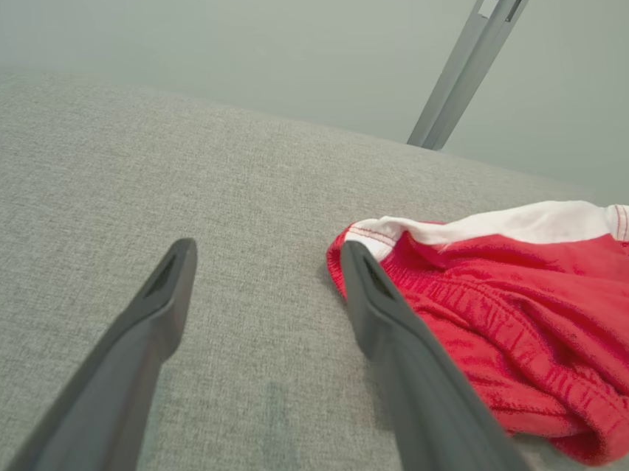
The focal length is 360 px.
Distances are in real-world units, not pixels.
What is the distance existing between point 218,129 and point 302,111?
0.395 m

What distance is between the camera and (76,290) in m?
0.150

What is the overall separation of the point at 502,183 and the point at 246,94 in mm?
445

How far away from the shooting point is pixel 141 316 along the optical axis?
0.235 feet

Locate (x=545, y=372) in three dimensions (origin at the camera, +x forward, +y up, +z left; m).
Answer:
(0.160, -0.056, -0.093)

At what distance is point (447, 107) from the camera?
0.674 m

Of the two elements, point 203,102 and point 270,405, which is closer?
point 270,405

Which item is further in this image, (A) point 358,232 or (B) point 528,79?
(B) point 528,79

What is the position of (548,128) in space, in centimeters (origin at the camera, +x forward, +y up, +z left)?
(70.8, 19.3, -41.7)

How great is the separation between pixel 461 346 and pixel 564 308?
0.152 feet

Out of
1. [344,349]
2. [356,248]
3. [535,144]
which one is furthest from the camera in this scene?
[535,144]

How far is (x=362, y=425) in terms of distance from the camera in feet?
0.493

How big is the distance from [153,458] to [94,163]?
0.182 m

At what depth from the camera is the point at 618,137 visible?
72.2 cm

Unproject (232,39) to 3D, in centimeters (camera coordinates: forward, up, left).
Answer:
(57.2, 32.5, 13.3)

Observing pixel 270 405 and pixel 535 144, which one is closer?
pixel 270 405

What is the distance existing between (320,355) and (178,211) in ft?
0.375

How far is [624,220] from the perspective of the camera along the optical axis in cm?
31.3

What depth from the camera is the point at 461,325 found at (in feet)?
0.585

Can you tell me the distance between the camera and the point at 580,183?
787 millimetres

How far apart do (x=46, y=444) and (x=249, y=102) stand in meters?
0.660

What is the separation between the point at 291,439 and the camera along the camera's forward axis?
0.453 ft

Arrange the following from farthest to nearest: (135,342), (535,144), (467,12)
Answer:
(535,144), (467,12), (135,342)
